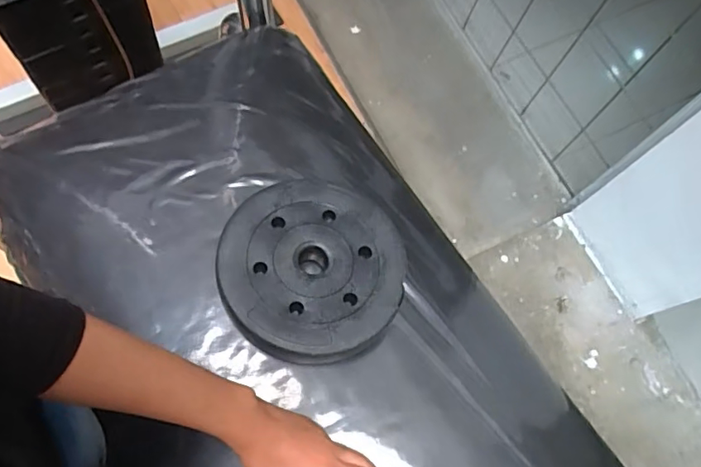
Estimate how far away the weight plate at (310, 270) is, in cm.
55.6
